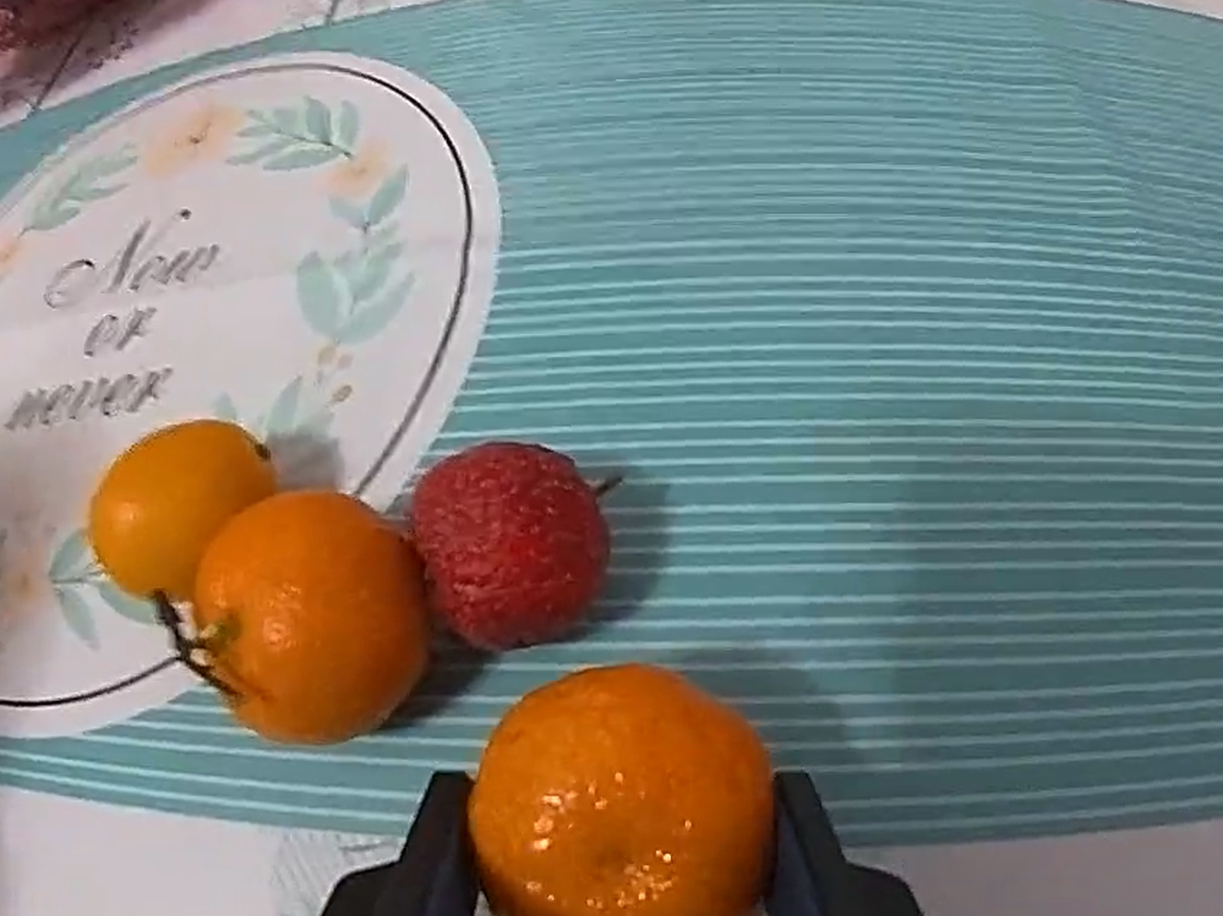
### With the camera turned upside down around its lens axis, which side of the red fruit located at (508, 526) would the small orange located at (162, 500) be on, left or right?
right

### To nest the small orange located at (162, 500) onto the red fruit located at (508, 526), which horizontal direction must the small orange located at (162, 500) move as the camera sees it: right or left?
right

